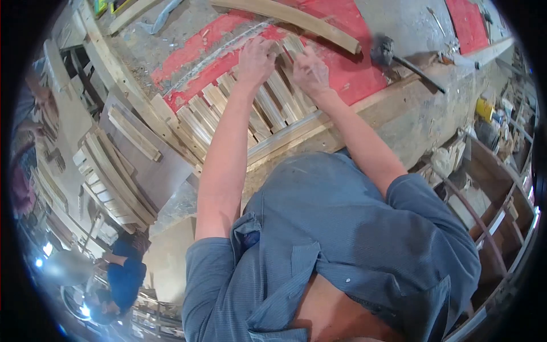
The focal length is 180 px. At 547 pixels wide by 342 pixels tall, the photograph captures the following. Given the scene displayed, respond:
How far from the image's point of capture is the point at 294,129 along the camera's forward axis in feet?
1.677

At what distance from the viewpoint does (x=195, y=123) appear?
46.1 centimetres

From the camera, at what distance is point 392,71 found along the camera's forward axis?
433 millimetres

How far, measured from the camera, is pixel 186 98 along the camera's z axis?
424 millimetres

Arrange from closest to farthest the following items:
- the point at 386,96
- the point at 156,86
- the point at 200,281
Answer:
the point at 200,281 → the point at 156,86 → the point at 386,96

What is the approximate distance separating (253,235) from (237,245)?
0.031m

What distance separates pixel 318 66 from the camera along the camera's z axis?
0.341 meters

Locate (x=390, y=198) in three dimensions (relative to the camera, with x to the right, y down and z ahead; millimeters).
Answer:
(203, 58, 266)

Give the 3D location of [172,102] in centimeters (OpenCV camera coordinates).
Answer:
(-31.4, -18.8, 42.4)

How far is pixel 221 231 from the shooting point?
0.252 m

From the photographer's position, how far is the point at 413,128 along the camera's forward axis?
4.554 feet

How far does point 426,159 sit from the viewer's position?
71.01 inches

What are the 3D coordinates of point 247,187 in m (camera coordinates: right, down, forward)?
(-0.103, 0.070, 0.577)

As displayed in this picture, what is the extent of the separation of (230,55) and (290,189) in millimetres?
370

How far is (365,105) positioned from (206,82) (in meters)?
0.463

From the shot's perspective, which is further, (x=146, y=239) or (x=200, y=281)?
(x=146, y=239)

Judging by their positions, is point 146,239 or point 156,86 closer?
point 156,86

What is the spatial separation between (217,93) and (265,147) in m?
0.214

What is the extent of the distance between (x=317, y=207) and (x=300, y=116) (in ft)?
1.062

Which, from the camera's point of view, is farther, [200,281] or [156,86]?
[156,86]

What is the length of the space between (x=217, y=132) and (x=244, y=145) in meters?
0.060

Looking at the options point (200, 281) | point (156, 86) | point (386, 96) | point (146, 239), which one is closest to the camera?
point (200, 281)

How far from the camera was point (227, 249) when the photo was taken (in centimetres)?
23.4
